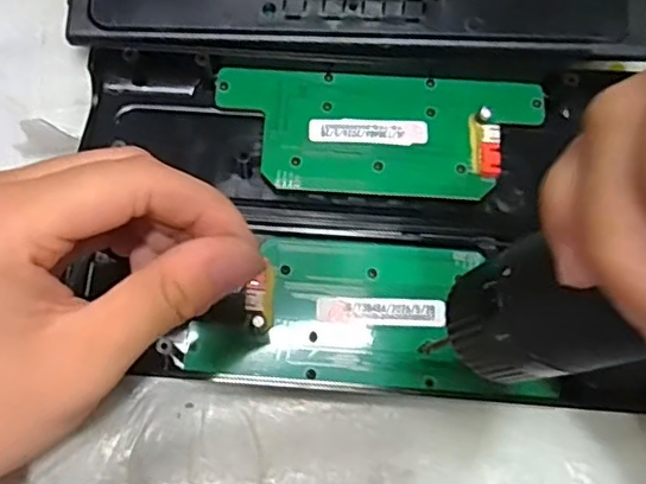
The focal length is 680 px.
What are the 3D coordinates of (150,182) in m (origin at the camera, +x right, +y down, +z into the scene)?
(-0.047, -0.016, 0.180)

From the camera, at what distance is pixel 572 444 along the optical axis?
0.268 metres

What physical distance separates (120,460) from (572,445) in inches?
6.66

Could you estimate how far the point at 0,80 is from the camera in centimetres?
29.3

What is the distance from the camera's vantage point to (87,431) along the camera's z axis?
0.837ft

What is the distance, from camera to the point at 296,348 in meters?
0.259

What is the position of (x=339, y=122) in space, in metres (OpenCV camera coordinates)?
(0.006, -0.051, 0.287)

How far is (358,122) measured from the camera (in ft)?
0.943

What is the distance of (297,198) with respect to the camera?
0.287m

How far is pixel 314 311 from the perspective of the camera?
26.5 centimetres

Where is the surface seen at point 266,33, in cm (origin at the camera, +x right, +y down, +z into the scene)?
(-2.5, -8.9, 28.3)

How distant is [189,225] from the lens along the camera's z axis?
191 millimetres

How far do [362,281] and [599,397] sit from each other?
3.63 inches

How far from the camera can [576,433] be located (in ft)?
0.883
